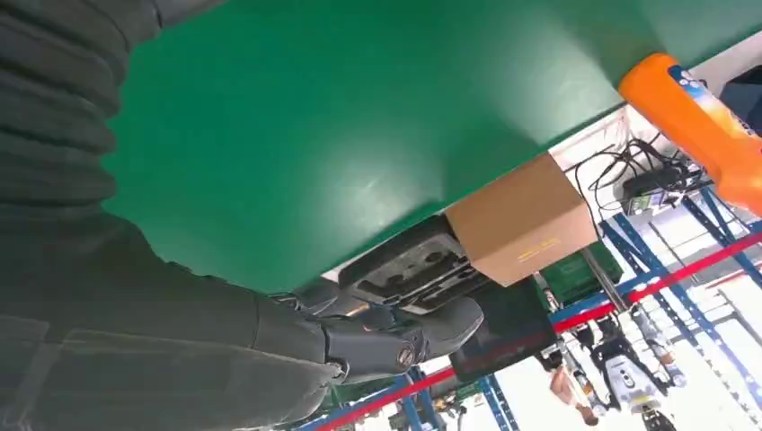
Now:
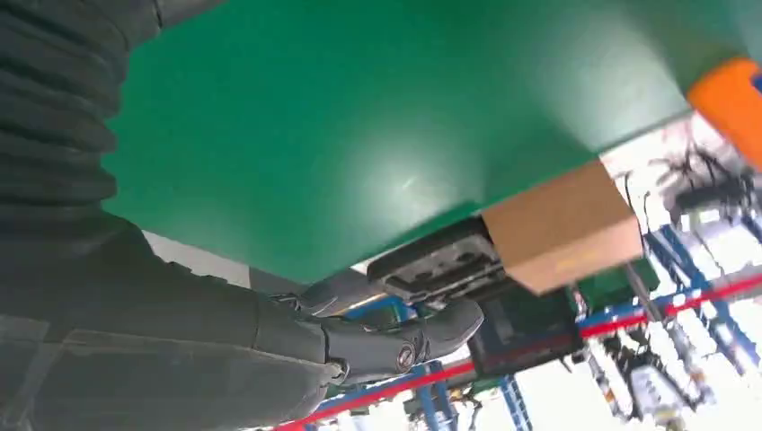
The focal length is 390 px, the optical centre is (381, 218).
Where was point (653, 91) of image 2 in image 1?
[588, 85]
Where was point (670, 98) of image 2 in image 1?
[605, 92]
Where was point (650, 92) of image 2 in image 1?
[585, 87]
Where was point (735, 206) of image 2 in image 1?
[675, 191]
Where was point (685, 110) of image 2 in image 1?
[619, 103]
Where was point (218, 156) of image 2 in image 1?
[179, 168]
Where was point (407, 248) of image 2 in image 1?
[376, 252]
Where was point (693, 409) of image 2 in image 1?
[664, 392]
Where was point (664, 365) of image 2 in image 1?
[635, 351]
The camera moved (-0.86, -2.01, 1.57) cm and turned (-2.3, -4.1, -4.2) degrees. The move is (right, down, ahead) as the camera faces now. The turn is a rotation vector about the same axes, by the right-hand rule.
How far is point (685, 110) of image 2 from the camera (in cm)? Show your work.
In image 1: (619, 103)
Lens distortion: small
Corrected for the turn = (619, 103) rotated by (2.3, 4.1, 4.2) degrees = (671, 100)
Parallax in x = 671 - 685 = -14 px
Pixels from centre = 671 - 381 = 290 px
Depth = (focal length · move right - pixels from centre · move ahead) / parallax = (390 · (-0.86) - 290 · 1.57) / (-14) = (-335.4 - 455.3) / (-14) = -790.7 / (-14) = 56.5 cm
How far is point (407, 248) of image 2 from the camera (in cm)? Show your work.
In image 1: (376, 252)
Lens distortion: small
Corrected for the turn = (376, 252) rotated by (2.3, 4.1, 4.2) degrees = (402, 237)
Parallax in y = 237 - 248 = -11 px
Pixels from centre = 237 - 218 = 19 px
Depth = (focal length · move down - pixels from centre · move ahead) / parallax = (390 · (-2.01) - 19 · 1.57) / (-11) = (-783.9 - 29.83) / (-11) = -813.73 / (-11) = 74.0 cm
